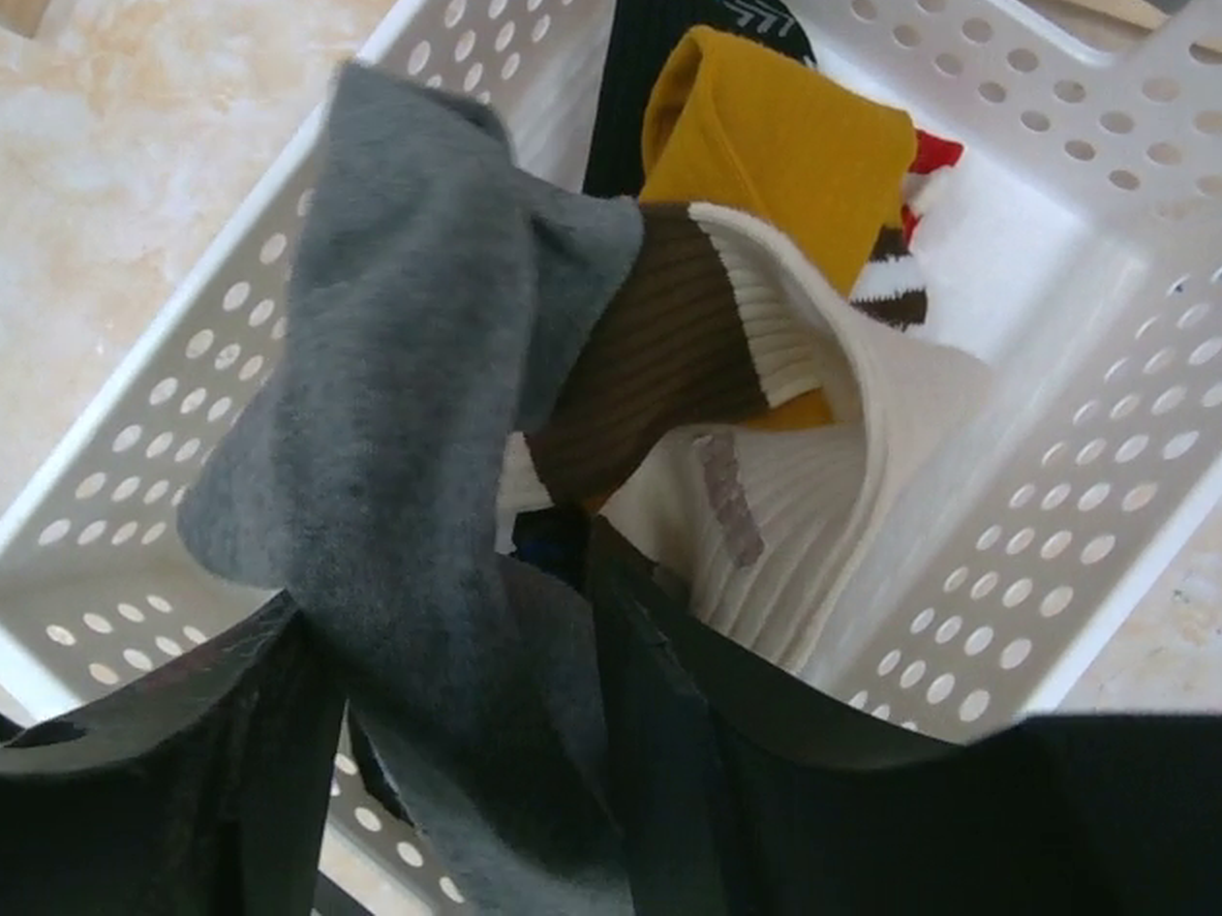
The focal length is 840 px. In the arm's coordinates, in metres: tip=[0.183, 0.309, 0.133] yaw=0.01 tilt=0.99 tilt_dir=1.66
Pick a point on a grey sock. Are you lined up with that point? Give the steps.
Grey sock: at (415, 374)
Going straight down, the gripper lands at: (478, 572)
Error right in the picture ≈ -0.007 m
Error up in the picture ≈ 0.031 m
Picture right, in the arm's axes = (cos(yaw), sin(yaw)) = (cos(0.01), sin(0.01)) = (1.000, 0.010)
Picture up, in the arm's axes = (-sin(yaw), cos(yaw)) = (-0.010, 1.000)
Move = error right * picture right + error up * picture up = -0.007 * (1.000, 0.010) + 0.031 * (-0.010, 1.000) = (-0.007, 0.031) m
New position = tip + move = (0.183, 0.309) + (-0.007, 0.031) = (0.176, 0.340) m
Distance to move = sqrt((-0.007)^2 + 0.031^2) = 0.032 m
Lined up (within 0.02 m)? 0.032 >= 0.02, so no
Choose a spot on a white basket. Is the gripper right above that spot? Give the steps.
White basket: at (1073, 471)
Going straight down, the gripper lands at: (478, 572)
Error right in the picture ≈ 0.146 m
Error up in the picture ≈ 0.027 m
Picture right, in the arm's axes = (cos(yaw), sin(yaw)) = (cos(0.01), sin(0.01)) = (1.000, 0.010)
Picture up, in the arm's axes = (-sin(yaw), cos(yaw)) = (-0.010, 1.000)
Move = error right * picture right + error up * picture up = 0.146 * (1.000, 0.010) + 0.027 * (-0.010, 1.000) = (0.146, 0.028) m
New position = tip + move = (0.183, 0.309) + (0.146, 0.028) = (0.329, 0.337) m
Distance to move = sqrt(0.146^2 + 0.028^2) = 0.149 m
Lined up (within 0.02 m)? 0.149 >= 0.02, so no
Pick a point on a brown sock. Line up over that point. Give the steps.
Brown sock: at (657, 353)
Going straight down, the gripper lands at: (478, 572)
Error right in the picture ≈ 0.037 m
Error up in the picture ≈ 0.053 m
Picture right, in the arm's axes = (cos(yaw), sin(yaw)) = (cos(0.01), sin(0.01)) = (1.000, 0.010)
Picture up, in the arm's axes = (-sin(yaw), cos(yaw)) = (-0.010, 1.000)
Move = error right * picture right + error up * picture up = 0.037 * (1.000, 0.010) + 0.053 * (-0.010, 1.000) = (0.036, 0.053) m
New position = tip + move = (0.183, 0.309) + (0.036, 0.053) = (0.219, 0.362) m
Distance to move = sqrt(0.036^2 + 0.053^2) = 0.064 m
Already lined up (within 0.02 m)? 0.064 >= 0.02, so no
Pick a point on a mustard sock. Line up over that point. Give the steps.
Mustard sock: at (773, 122)
Going straight down, the gripper lands at: (478, 572)
Error right in the picture ≈ 0.062 m
Error up in the picture ≈ 0.101 m
Picture right, in the arm's axes = (cos(yaw), sin(yaw)) = (cos(0.01), sin(0.01)) = (1.000, 0.010)
Picture up, in the arm's axes = (-sin(yaw), cos(yaw)) = (-0.010, 1.000)
Move = error right * picture right + error up * picture up = 0.062 * (1.000, 0.010) + 0.101 * (-0.010, 1.000) = (0.061, 0.102) m
New position = tip + move = (0.183, 0.309) + (0.061, 0.102) = (0.244, 0.411) m
Distance to move = sqrt(0.061^2 + 0.102^2) = 0.119 m
Already lined up (within 0.02 m)? 0.119 >= 0.02, so no
